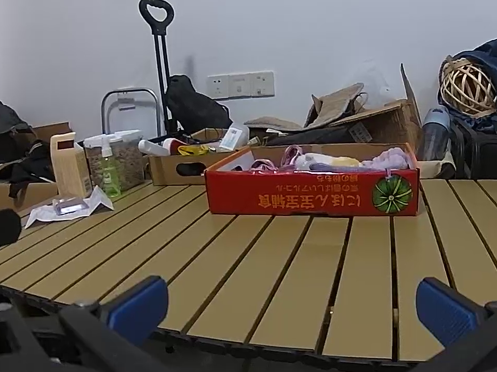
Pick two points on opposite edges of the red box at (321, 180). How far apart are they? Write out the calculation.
True size ≈ 31.8 cm
Edge pixels: (205, 182), (418, 179)
Apparent size = √((418 - 205)² + (182 - 179)²) = 213 px
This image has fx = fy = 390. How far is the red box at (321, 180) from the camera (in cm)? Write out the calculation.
Depth = focal length · true size / apparent size = 390 · 31.8 / 213 = 58.2 cm
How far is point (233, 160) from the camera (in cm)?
69.9
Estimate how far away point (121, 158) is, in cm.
78.1
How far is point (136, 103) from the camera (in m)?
1.445
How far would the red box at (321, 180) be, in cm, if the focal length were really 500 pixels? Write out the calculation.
Depth = focal length · true size / apparent size = 500 · 31.8 / 213 = 74.6 cm
